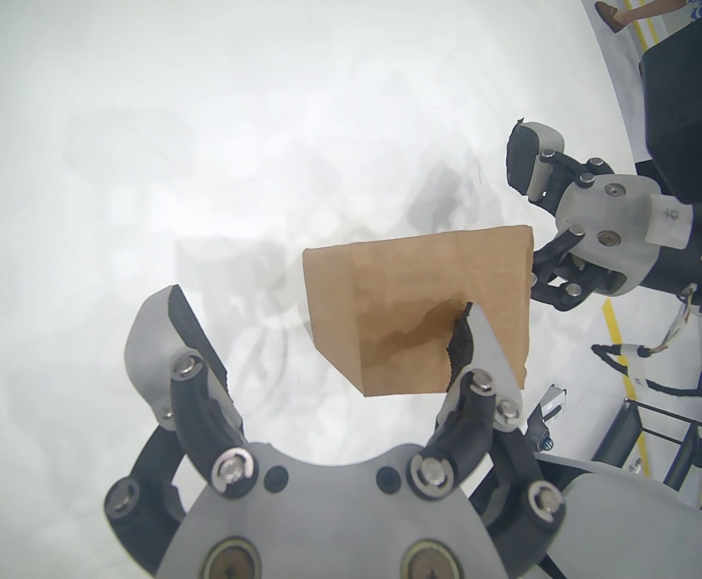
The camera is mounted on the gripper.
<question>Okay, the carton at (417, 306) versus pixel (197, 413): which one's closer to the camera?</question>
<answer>Pixel (197, 413)</answer>
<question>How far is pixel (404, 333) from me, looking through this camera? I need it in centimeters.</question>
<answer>~12.4 cm</answer>
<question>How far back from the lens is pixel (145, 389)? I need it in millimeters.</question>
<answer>~81 mm</answer>
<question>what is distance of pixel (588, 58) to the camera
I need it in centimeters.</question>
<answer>~31.2 cm</answer>
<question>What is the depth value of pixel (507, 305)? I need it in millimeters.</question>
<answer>~121 mm</answer>
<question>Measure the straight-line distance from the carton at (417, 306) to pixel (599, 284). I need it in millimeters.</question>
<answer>~116 mm</answer>
